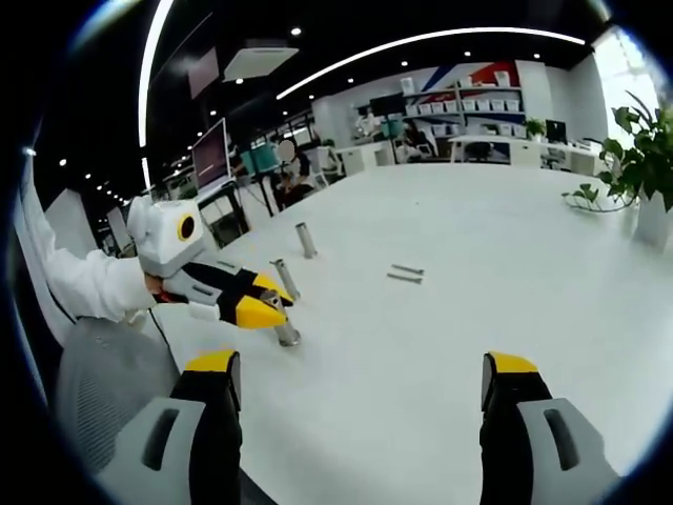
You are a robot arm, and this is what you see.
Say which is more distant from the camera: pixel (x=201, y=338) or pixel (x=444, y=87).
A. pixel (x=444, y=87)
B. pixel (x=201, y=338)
A. pixel (x=444, y=87)
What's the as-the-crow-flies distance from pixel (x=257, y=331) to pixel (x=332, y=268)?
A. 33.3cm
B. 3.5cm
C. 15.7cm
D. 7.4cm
C. 15.7cm
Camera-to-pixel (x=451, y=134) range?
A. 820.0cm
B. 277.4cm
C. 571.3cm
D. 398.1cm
D. 398.1cm
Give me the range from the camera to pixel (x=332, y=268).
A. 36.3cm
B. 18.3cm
A. 36.3cm
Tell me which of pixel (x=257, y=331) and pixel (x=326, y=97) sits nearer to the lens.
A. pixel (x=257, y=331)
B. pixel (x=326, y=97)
A. pixel (x=257, y=331)
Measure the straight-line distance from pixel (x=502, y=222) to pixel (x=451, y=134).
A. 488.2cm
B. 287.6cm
A. 488.2cm
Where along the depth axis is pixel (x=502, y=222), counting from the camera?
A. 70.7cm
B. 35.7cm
B. 35.7cm
